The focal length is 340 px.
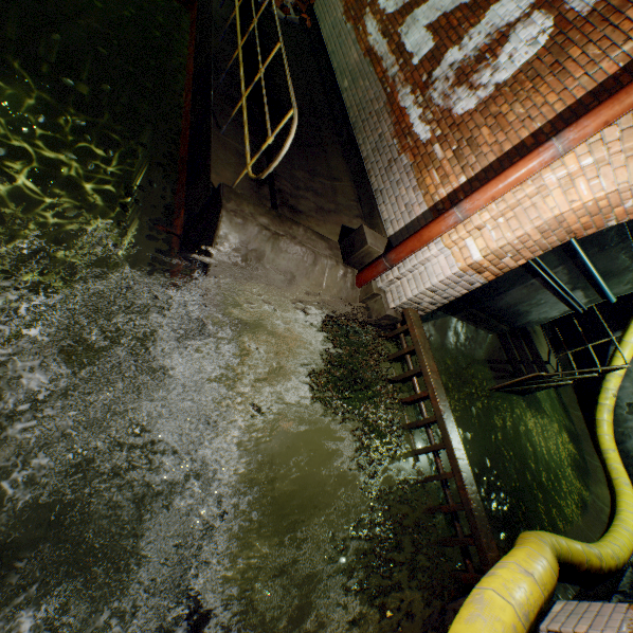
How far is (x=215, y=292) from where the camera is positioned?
10.4 feet

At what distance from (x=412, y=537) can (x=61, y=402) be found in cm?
578

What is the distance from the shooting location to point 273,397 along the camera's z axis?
3491mm

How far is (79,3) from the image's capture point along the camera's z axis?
7.48 m

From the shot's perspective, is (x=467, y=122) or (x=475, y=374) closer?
(x=467, y=122)

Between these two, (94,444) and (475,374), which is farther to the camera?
(475,374)

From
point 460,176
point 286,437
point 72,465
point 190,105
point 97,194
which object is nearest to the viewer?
point 286,437

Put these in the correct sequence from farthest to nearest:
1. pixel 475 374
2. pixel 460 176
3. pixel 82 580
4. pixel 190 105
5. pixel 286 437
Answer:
pixel 475 374 → pixel 190 105 → pixel 82 580 → pixel 460 176 → pixel 286 437

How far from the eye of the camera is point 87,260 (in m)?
7.16

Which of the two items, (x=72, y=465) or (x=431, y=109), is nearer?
(x=431, y=109)

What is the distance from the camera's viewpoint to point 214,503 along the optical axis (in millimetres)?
2803

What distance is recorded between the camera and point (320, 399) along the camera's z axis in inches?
147

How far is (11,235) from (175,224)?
4.64m

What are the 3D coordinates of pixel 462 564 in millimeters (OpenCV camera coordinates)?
(1634, 2775, 3840)

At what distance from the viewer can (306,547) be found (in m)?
2.97

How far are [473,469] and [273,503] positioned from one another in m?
3.69

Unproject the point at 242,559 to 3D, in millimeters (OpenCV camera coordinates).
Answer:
(-573, 1900, 2715)

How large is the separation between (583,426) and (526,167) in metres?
10.1

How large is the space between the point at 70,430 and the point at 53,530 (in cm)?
141

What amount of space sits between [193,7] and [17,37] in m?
4.16

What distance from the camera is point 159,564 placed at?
10.5 ft

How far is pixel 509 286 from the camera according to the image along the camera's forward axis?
235 inches

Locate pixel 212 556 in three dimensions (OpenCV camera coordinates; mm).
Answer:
(-788, 1816, 2632)
